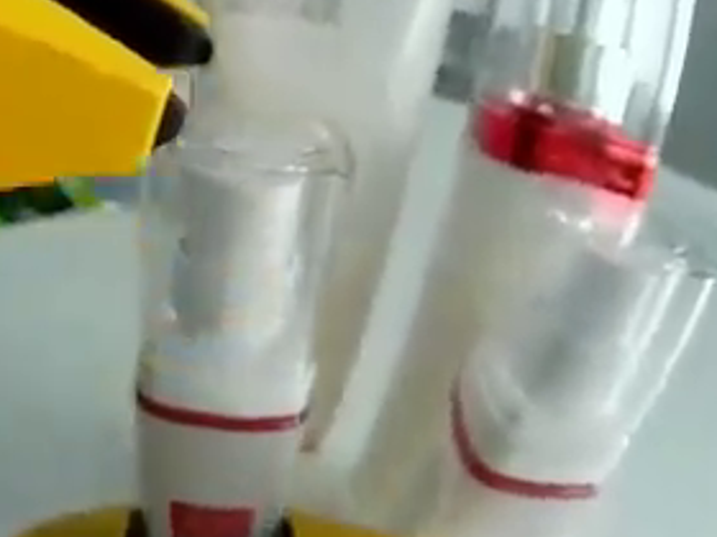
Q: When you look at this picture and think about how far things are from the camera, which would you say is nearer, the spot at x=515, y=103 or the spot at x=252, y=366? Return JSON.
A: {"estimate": "spot at x=252, y=366"}
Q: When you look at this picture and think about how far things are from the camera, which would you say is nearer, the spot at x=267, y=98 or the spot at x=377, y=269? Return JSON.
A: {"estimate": "spot at x=267, y=98"}
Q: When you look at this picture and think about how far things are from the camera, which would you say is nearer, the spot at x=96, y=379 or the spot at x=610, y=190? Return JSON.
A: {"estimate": "spot at x=610, y=190"}
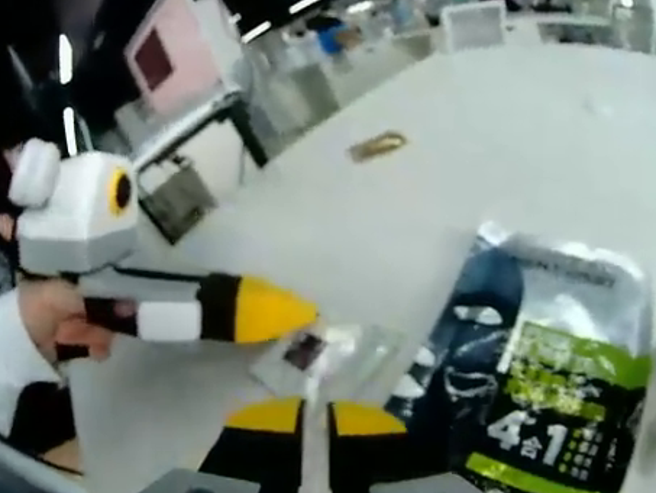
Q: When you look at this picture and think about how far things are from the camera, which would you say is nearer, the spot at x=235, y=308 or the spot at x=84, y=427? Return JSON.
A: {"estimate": "spot at x=235, y=308"}
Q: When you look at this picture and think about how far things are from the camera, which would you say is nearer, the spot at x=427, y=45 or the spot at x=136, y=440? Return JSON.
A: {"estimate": "spot at x=136, y=440"}
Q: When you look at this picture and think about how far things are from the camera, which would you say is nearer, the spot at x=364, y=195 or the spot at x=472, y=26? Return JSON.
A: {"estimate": "spot at x=364, y=195"}
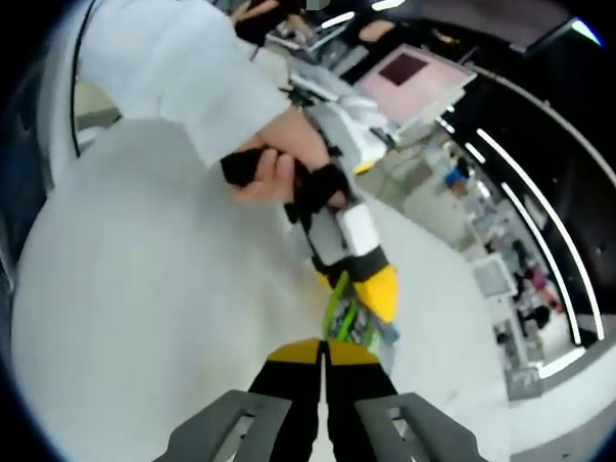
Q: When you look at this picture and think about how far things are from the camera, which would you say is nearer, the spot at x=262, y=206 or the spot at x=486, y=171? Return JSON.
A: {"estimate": "spot at x=262, y=206"}
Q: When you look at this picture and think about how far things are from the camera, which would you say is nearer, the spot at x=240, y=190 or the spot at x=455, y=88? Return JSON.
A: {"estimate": "spot at x=240, y=190"}
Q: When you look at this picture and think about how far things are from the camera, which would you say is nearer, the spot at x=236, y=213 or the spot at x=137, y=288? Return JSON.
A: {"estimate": "spot at x=137, y=288"}
